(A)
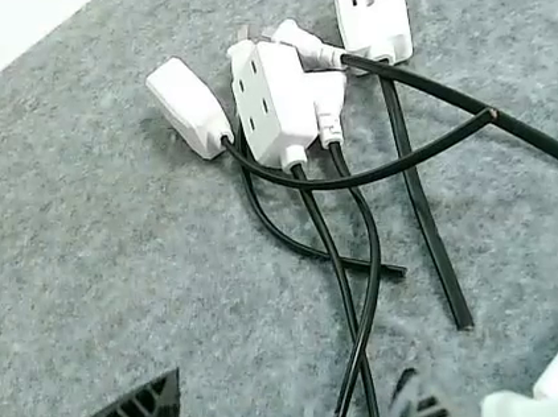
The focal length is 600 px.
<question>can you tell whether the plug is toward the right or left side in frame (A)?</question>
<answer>left</answer>
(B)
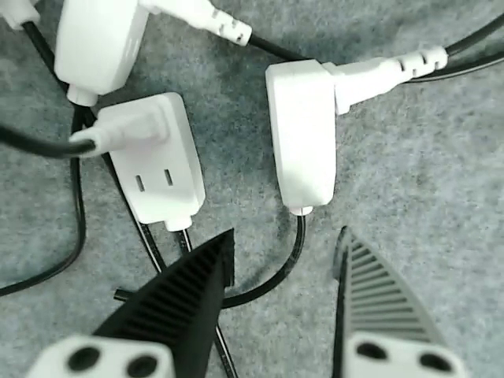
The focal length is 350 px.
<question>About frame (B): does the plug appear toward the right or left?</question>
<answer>left</answer>
